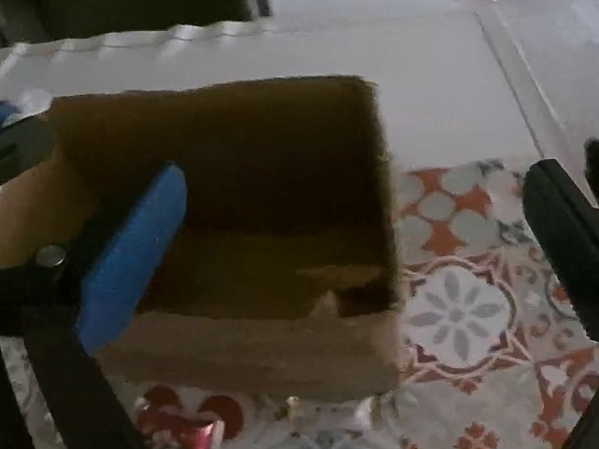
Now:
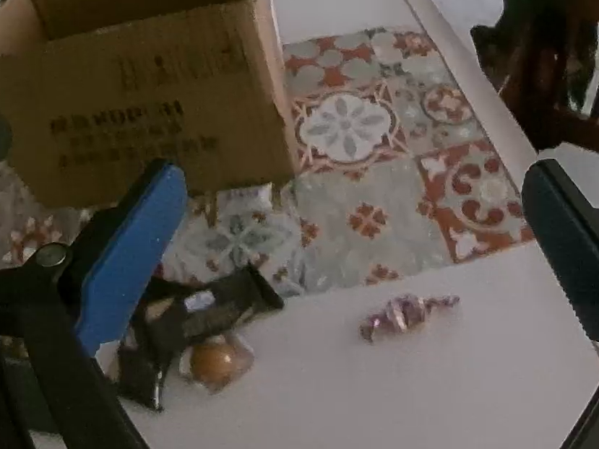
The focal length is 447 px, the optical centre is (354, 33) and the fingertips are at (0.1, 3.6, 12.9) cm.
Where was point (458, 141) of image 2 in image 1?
[583, 343]
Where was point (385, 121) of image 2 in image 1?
[503, 312]
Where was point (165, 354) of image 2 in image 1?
out of view
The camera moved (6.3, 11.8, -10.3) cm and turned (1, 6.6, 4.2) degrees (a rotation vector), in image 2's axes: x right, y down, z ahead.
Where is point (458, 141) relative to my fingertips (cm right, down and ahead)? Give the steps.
In image 1: (583, 343)
Lens distortion: too large to triangulate
Estimated depth: about 33.6 cm
Right of the camera: about 8.1 cm
Down from the camera: about 8.4 cm
Offset = (right, down, depth) - fingertips = (8.1, 8.4, 33.6) - (0.1, 3.6, 12.9) = (8.0, 4.8, 20.7) cm
Would closing now pinch that exact spot? no
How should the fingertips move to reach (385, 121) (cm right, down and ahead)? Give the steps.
In image 1: (503, 312)
Lens distortion: too large to triangulate
Estimated depth: about 36.3 cm
Right of the camera: about 2.6 cm
Down from the camera: about 7.3 cm
Offset = (right, down, depth) - fingertips = (2.6, 7.3, 36.3) - (0.1, 3.6, 12.9) = (2.5, 3.7, 23.4) cm
Would closing now pinch that exact spot? no
